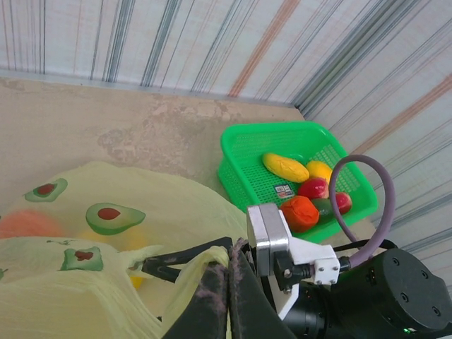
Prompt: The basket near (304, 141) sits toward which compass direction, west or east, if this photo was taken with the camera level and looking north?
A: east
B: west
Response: A: east

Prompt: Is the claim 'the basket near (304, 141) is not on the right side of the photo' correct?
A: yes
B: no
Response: B: no

